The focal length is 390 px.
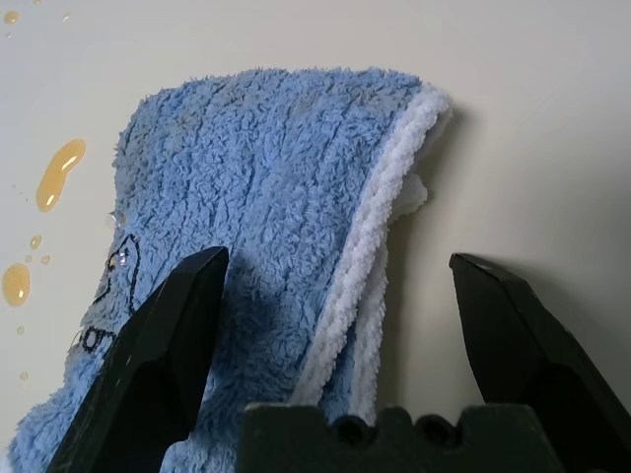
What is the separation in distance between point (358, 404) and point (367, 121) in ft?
0.256

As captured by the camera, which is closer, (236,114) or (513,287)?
(513,287)

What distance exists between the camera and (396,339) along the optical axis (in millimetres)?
116

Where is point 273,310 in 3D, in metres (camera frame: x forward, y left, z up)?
(0.109, 0.010, -0.021)

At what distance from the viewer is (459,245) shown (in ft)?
0.372

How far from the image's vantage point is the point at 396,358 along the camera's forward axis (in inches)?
4.55

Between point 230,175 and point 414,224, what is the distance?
0.204ft

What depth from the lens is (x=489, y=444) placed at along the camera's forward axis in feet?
0.193

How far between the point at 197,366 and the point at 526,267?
90 mm

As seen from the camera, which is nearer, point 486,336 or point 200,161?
point 486,336

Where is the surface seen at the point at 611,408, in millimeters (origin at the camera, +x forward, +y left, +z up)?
(67, -53, -30)

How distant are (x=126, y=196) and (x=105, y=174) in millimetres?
32

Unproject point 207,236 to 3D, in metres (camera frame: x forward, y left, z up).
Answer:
(0.128, 0.034, 0.000)

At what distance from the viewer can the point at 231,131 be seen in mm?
134

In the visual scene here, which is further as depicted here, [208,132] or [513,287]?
[208,132]

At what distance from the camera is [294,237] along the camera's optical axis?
0.368 feet

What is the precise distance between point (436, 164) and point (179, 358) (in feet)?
0.299

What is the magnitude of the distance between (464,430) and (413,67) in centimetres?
11.2

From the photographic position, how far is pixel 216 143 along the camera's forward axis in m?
0.135

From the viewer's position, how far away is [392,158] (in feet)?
0.351

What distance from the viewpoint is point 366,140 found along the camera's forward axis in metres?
0.111
